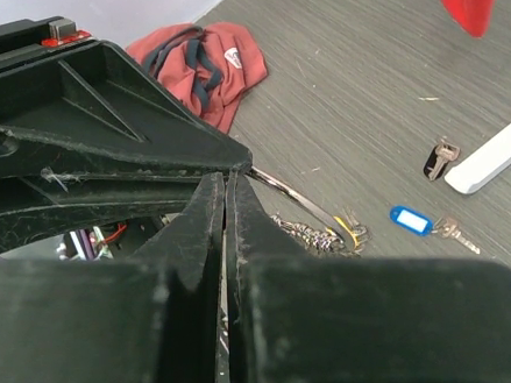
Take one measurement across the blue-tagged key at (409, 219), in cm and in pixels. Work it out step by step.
Physical size ≈ 4.8 cm
Edges: (391, 210), (431, 230)
Size in the image = √((431 − 391)² + (230 − 210)²) = 45 px
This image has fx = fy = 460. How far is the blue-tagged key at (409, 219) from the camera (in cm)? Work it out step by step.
Depth = focal length × physical size / size in the image = 460 × 4.8 / 45 = 49.1 cm
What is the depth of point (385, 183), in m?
0.554
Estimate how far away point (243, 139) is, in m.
0.668
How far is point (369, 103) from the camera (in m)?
0.623
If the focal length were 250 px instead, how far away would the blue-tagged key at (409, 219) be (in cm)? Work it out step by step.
Depth = focal length × physical size / size in the image = 250 × 4.8 / 45 = 26.7 cm
